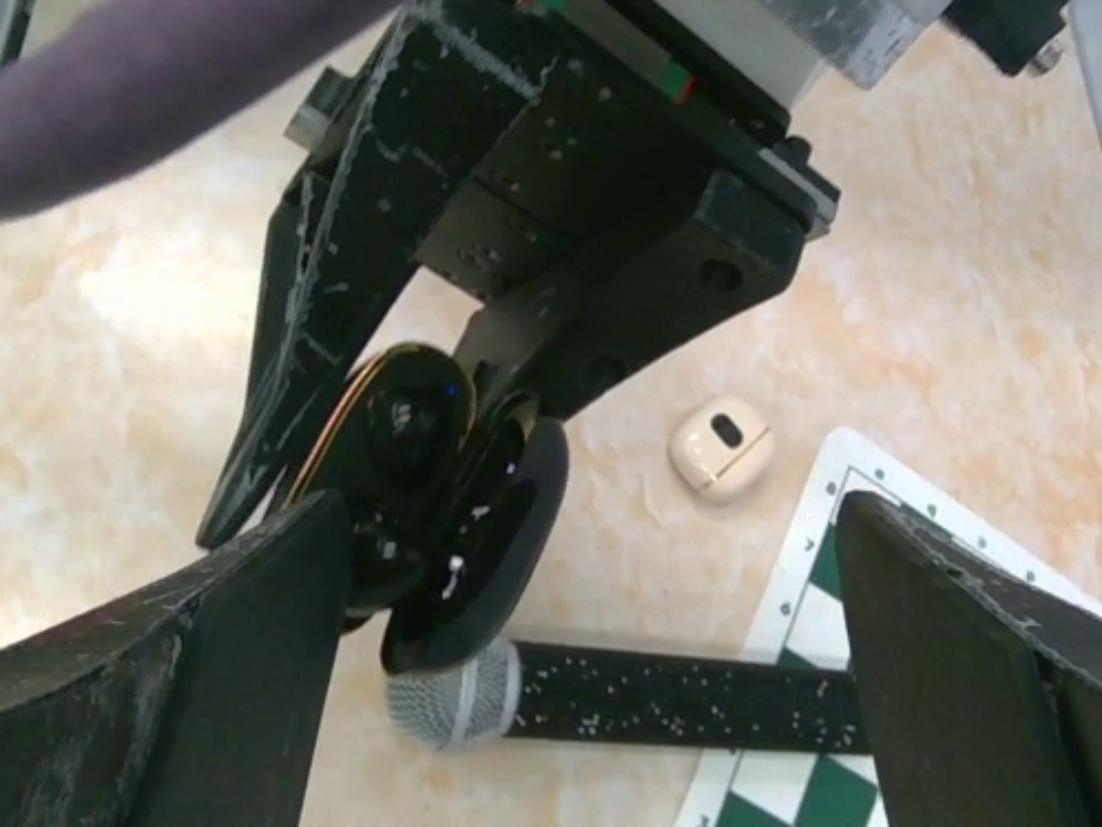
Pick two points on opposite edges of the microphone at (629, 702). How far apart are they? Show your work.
Physical span ≈ 3.8 cm
Endpoints: (629, 652), (629, 743)
Span in pixels = 743 − 652 = 91 px
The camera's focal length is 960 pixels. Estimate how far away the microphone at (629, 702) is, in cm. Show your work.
Distance = focal length × physical span / span in pixels = 960 × 3.8 / 91 = 40.1 cm
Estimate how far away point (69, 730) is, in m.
0.070
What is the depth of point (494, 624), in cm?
16.2
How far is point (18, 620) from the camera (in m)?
0.356
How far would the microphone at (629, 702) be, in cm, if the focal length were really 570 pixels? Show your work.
Distance = focal length × physical span / span in pixels = 570 × 3.8 / 91 = 23.8 cm
